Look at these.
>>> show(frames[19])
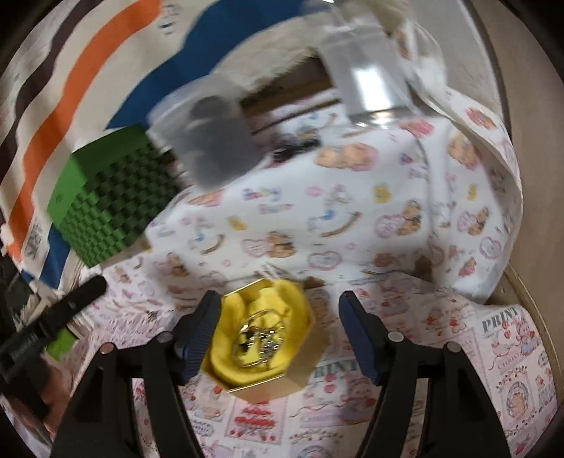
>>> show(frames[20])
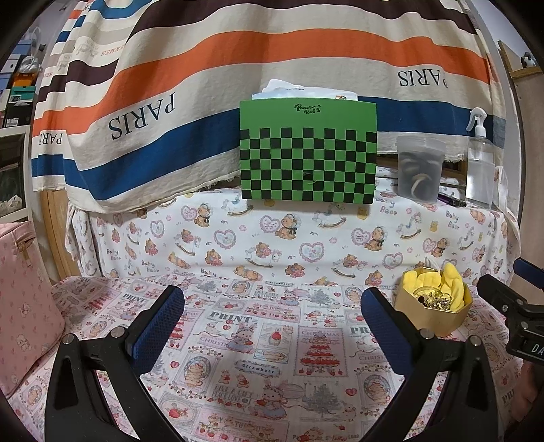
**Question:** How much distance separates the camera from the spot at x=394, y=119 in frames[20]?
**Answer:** It's about 30.7 cm away.

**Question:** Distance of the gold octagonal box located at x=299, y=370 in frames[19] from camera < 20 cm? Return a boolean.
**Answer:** true

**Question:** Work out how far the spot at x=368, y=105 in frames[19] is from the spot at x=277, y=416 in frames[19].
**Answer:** Straight line: 29.9 cm.

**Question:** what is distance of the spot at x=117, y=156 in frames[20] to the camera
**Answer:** Depth: 26.1 cm.

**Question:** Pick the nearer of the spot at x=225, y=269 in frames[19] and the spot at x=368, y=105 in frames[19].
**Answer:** The spot at x=368, y=105 in frames[19], it seems.

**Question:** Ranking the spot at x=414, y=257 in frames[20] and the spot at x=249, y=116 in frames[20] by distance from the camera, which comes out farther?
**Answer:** My answer is the spot at x=414, y=257 in frames[20].

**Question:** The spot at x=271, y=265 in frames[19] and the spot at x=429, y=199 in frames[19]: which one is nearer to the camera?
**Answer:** Closer: the spot at x=429, y=199 in frames[19]

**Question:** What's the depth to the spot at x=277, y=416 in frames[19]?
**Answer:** 13.4 cm from the camera.

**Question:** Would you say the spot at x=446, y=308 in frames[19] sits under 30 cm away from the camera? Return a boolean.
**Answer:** true

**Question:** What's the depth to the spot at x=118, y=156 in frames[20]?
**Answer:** 26.2 cm or so.

